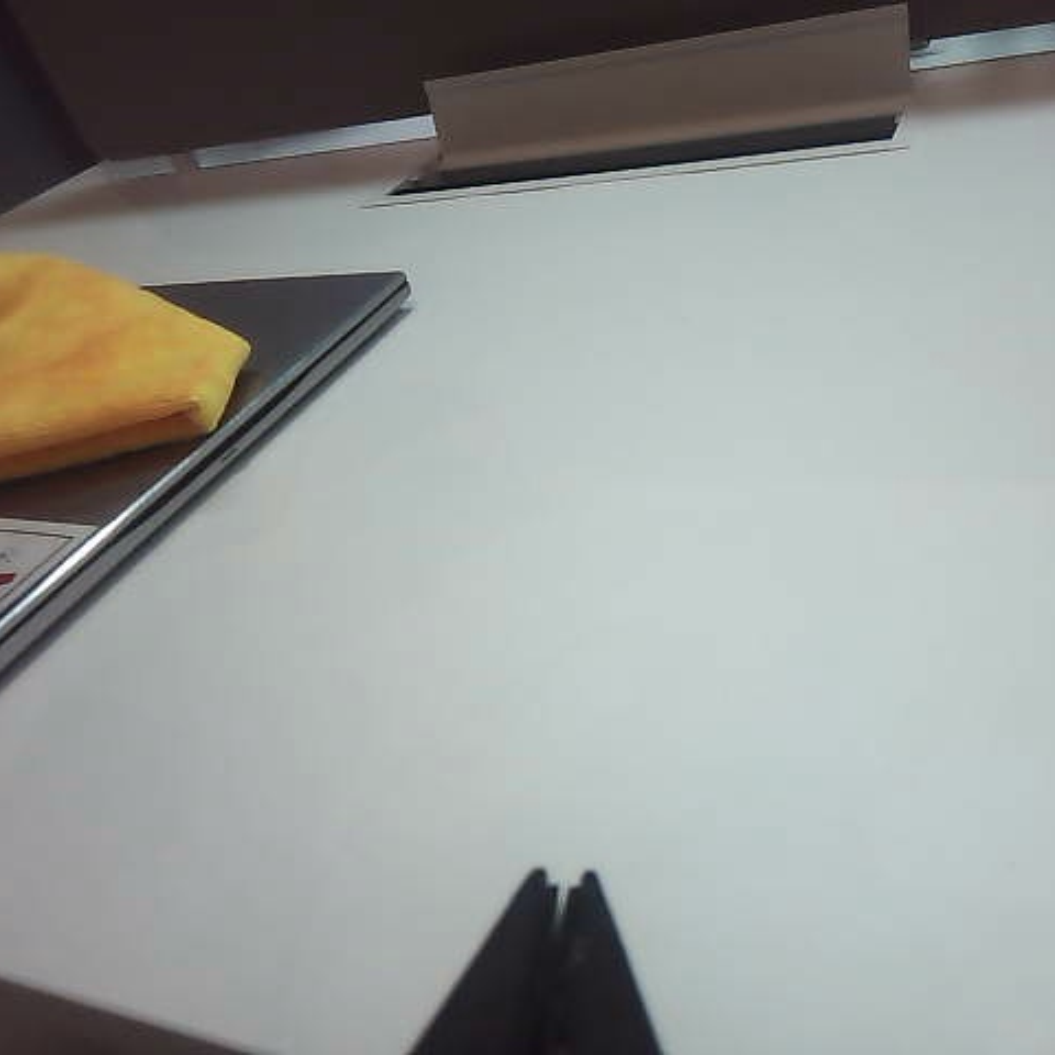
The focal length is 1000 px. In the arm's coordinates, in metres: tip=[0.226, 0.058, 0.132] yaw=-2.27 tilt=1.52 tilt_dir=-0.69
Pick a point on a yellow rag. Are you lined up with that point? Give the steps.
Yellow rag: at (78, 368)
Spot straight below the gripper: below the picture
Offset right in the picture: about -0.272 m
Offset up in the picture: about 0.340 m
Picture right, in the arm's axes = (cos(yaw), sin(yaw)) = (cos(-2.27), sin(-2.27)) = (-0.644, -0.765)
Picture up, in the arm's axes = (-sin(yaw), cos(yaw)) = (0.765, -0.644)
Move = offset right * picture right + offset up * picture up = -0.272 * (-0.644, -0.765) + 0.340 * (0.765, -0.644) = (0.435, -0.011) m
Goal = tip + move = (0.226, 0.058) + (0.435, -0.011) = (0.661, 0.047) m
Distance to move = sqrt(0.435^2 + (-0.011)^2) = 0.435 m
Lined up (within 0.02 m)? 0.435 >= 0.02, so no
